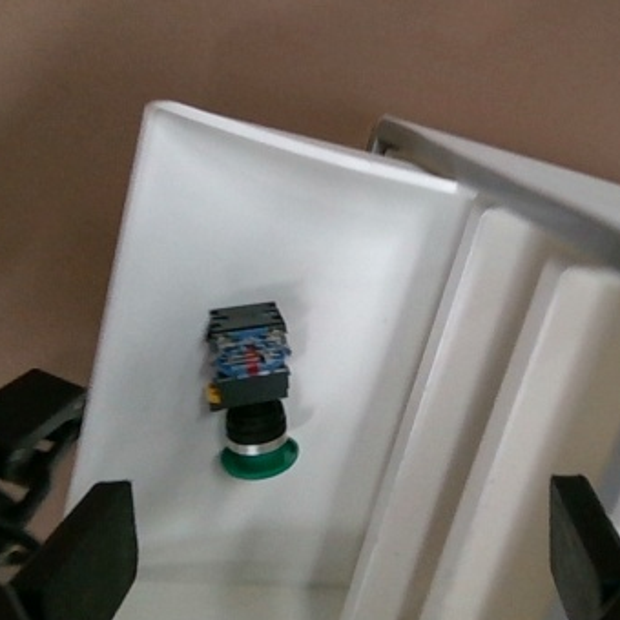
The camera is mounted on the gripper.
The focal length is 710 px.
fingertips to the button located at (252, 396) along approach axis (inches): 6.2
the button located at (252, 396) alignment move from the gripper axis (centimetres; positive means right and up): [-5.0, -3.4]
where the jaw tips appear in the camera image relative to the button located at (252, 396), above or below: below
